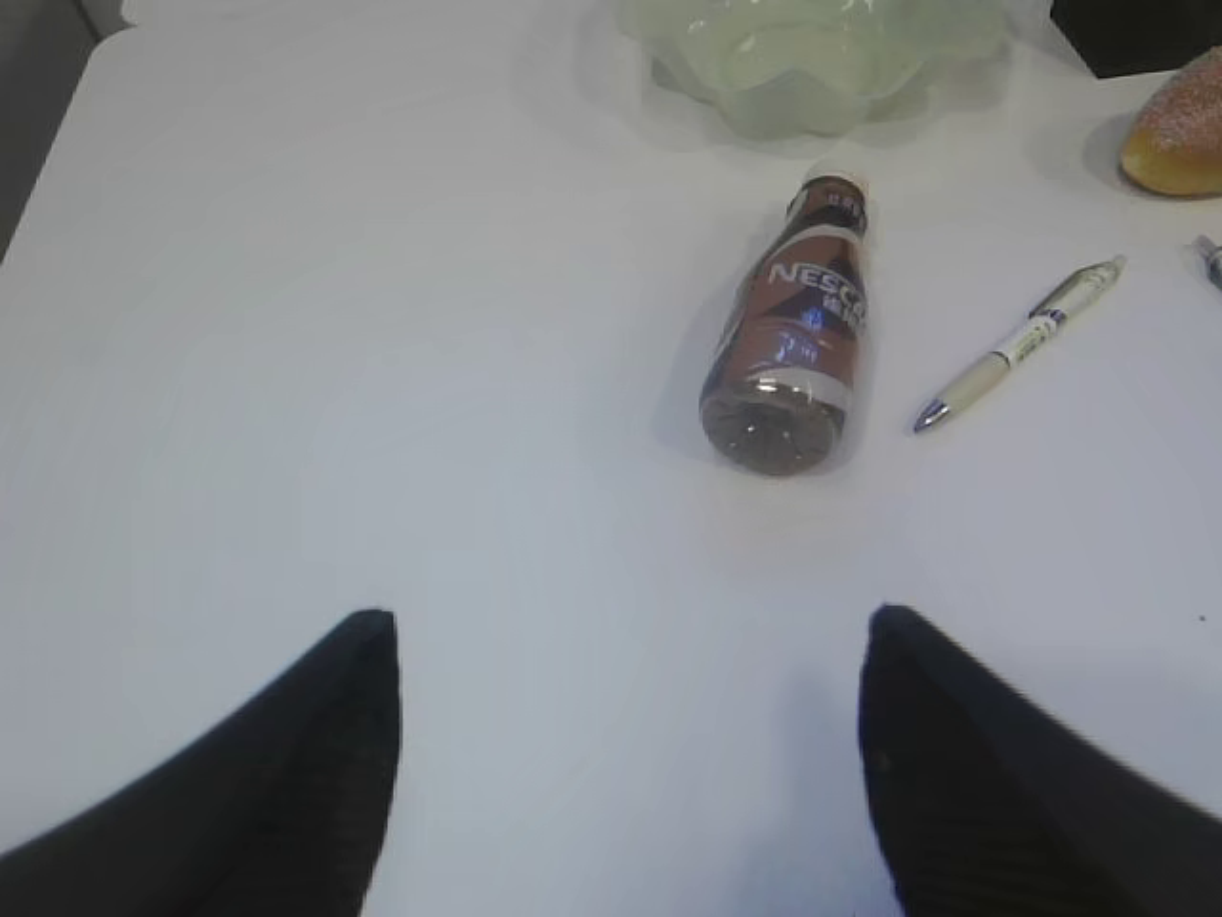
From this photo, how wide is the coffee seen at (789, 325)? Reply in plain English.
The breadth of the coffee seen at (789, 325) is about 5.4 centimetres.

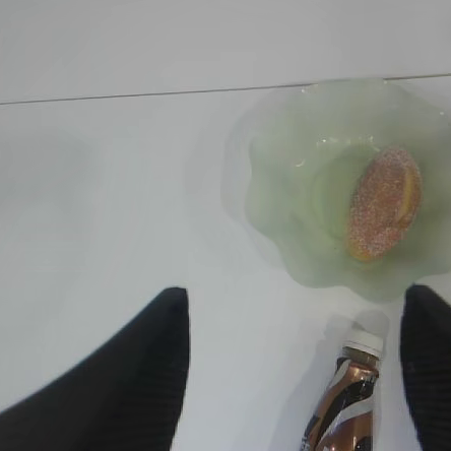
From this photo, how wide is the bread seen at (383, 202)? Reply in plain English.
The breadth of the bread seen at (383, 202) is about 5.9 centimetres.

